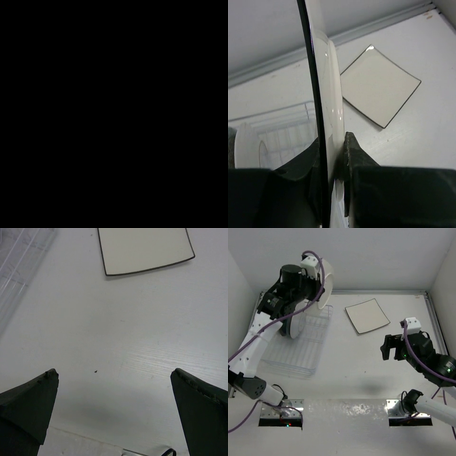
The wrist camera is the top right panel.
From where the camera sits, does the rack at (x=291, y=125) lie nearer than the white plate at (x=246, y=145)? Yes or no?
No.
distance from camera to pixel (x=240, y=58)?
About 0.587 m.
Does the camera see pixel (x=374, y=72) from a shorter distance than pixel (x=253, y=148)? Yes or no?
No.
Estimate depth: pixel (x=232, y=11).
About 0.453 m.
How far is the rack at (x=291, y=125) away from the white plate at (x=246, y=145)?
About 0.222 m.
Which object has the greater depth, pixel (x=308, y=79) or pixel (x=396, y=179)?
Pixel (x=308, y=79).
